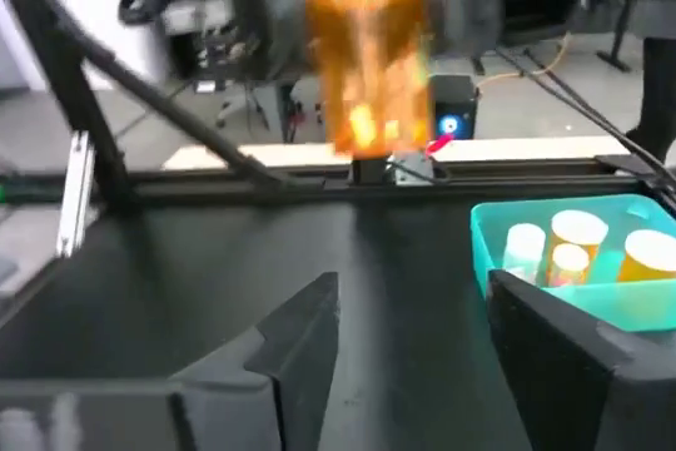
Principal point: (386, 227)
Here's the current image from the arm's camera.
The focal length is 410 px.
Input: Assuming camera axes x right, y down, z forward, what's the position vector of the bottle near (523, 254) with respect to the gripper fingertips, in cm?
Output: (11.7, 1.1, 26.1)
